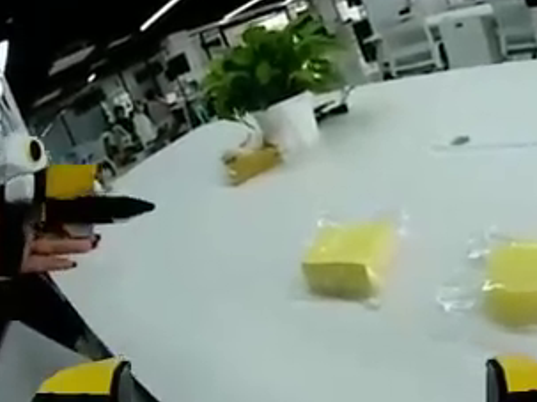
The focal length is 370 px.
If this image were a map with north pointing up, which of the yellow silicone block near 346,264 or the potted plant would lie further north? the potted plant
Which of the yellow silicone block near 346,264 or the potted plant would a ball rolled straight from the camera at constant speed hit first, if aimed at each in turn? the yellow silicone block
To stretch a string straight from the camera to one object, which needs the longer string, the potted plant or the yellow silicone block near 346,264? the potted plant
